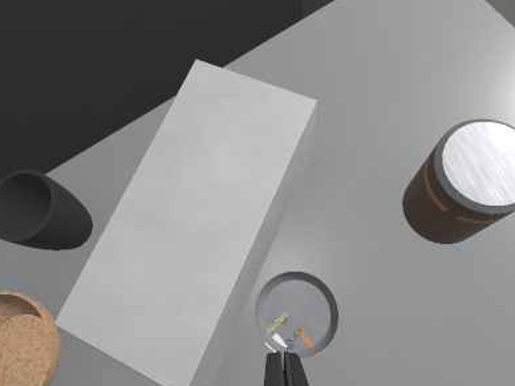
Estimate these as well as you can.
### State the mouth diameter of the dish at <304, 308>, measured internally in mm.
68

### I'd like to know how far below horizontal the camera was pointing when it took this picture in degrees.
73

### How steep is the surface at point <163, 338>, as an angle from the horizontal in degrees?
0

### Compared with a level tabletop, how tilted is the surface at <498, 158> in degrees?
0

